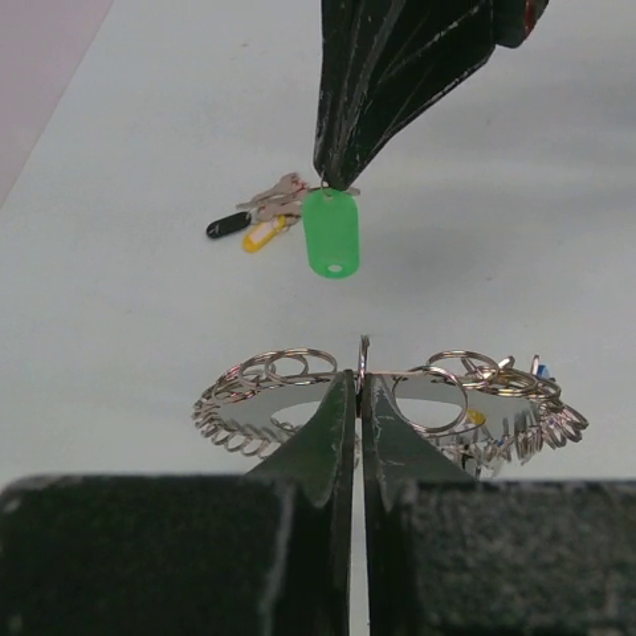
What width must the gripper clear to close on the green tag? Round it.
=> Around 2 centimeters
